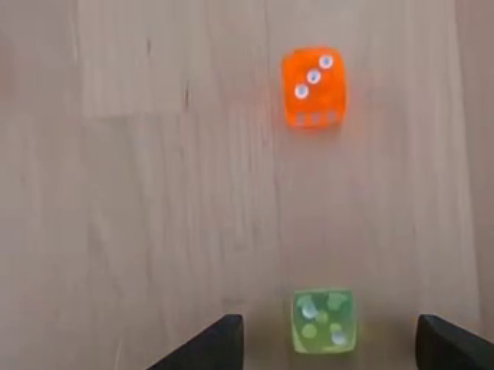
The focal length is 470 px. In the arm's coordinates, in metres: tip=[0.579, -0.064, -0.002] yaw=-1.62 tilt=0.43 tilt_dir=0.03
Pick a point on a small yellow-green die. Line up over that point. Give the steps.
Small yellow-green die: pixel (325, 327)
Spot straight below the gripper: (337, 333)
Gap right in the image ≈ -0.003 m
Gap up in the image ≈ 0.002 m
Image right, in the arm's axes = (cos(yaw), sin(yaw)) = (cos(-1.62), sin(-1.62)) = (-0.049, -0.999)
Image up, in the arm's axes = (-sin(yaw), cos(yaw)) = (0.999, -0.049)
Move = gap right · image right + gap up · image up = -0.003 · (-0.049, -0.999) + 0.002 · (0.999, -0.049) = (0.002, 0.003) m
New position = tip + move = (0.579, -0.064) + (0.002, 0.003) = (0.581, -0.061) m
Distance to move = √(0.002² + 0.003²) = 0.004 m
Lined up before the move (within 0.02 m)? 0.004 < 0.02, so yes
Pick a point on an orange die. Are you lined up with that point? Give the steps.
Orange die: pixel (312, 65)
Spot straight below the gripper: (337, 333)
Gap right in the image ≈ -0.006 m
Gap up in the image ≈ 0.059 m
Image right, in the arm's axes = (cos(yaw), sin(yaw)) = (cos(-1.62), sin(-1.62)) = (-0.049, -0.999)
Image up, in the arm's axes = (-sin(yaw), cos(yaw)) = (0.999, -0.049)
Move = gap right · image right + gap up · image up = -0.006 · (-0.049, -0.999) + 0.059 · (0.999, -0.049) = (0.059, 0.003) m
New position = tip + move = (0.579, -0.064) + (0.059, 0.003) = (0.638, -0.061) m
Distance to move = √(0.059² + 0.003²) = 0.059 m
Lined up (within 0.02 m)? 0.059 ≥ 0.02, so no
